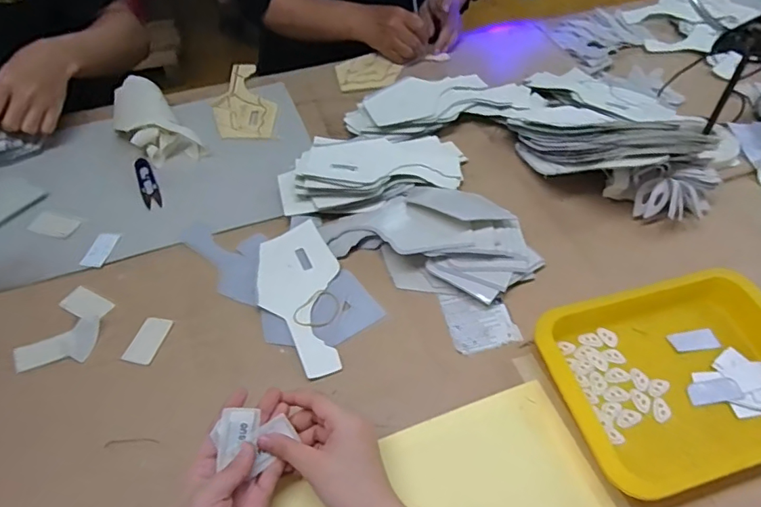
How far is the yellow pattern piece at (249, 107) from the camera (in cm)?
80.2
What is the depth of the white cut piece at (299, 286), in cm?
58.1
